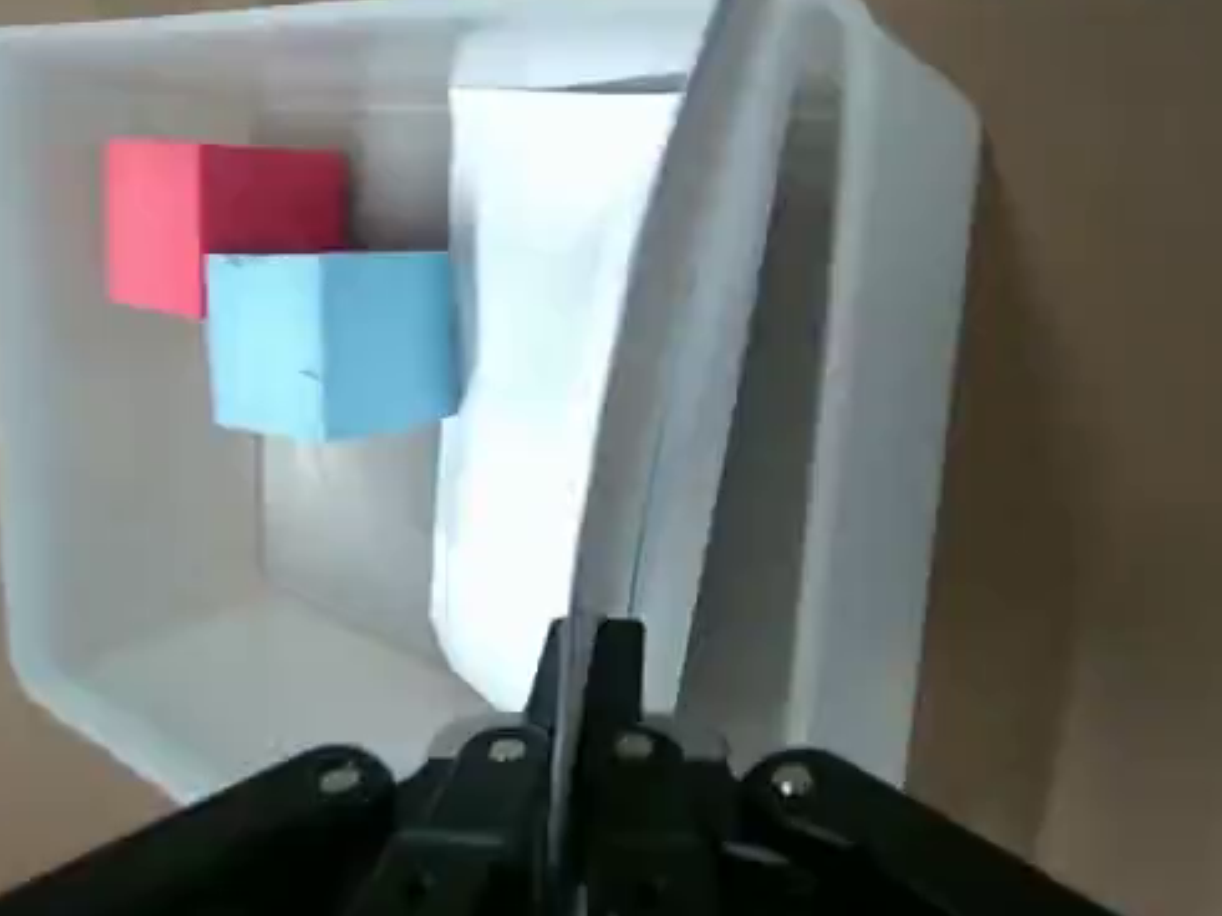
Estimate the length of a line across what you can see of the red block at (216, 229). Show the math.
Real size ~ 8.5 cm
Edge pixels: (110, 229), (349, 229)
Size in pixels = 349 - 110 = 239 px
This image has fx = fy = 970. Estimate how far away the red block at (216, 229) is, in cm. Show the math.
Distance from the camera = focal length * real size / size in pixels = 970 * 8.5 / 239 = 34.5 cm
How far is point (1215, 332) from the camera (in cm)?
21.8
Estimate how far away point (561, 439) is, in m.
0.328
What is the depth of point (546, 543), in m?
0.338
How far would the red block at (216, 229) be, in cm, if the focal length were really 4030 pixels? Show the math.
Distance from the camera = focal length * real size / size in pixels = 4030 * 8.5 / 239 = 143.3 cm
